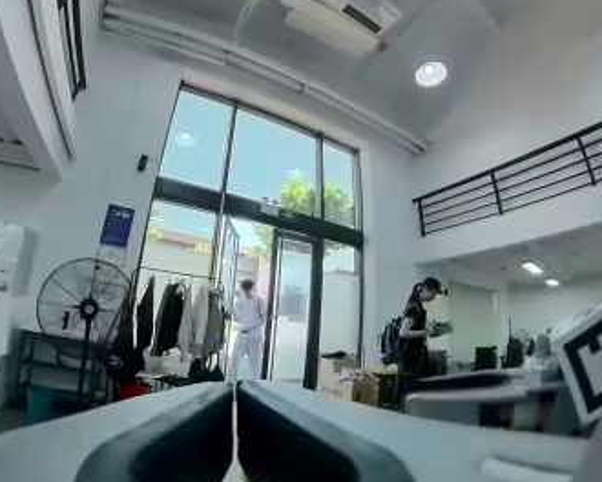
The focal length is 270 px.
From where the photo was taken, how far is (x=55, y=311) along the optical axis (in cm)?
182.0

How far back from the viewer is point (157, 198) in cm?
303.4

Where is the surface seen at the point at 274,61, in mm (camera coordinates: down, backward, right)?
(-2679, -3684, -290)

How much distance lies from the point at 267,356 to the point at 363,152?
13.173ft

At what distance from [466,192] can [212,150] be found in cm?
441.3

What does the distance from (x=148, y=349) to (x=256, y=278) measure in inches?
66.28

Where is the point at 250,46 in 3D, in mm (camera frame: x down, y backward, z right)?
(-3163, -3875, -674)

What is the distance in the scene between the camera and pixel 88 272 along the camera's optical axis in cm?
200.6

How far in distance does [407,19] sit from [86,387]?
6.49 meters

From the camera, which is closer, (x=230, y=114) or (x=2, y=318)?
(x=2, y=318)

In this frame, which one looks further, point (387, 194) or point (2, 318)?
point (387, 194)

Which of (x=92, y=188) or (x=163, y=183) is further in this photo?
(x=163, y=183)

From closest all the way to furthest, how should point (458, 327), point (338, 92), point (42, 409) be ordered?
point (42, 409)
point (338, 92)
point (458, 327)

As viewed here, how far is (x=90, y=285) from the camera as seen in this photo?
2.00 m

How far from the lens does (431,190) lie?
535.9 cm

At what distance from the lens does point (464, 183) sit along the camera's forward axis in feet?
15.76

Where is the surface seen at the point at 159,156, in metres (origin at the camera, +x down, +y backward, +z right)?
(-1.046, -2.908, -1.655)

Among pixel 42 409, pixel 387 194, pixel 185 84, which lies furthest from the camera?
pixel 387 194

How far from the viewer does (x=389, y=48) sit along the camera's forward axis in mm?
4363

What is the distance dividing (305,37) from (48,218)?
15.341 feet

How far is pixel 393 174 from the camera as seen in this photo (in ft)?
17.63

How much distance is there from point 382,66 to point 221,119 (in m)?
3.21

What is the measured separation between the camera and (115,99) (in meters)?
2.70
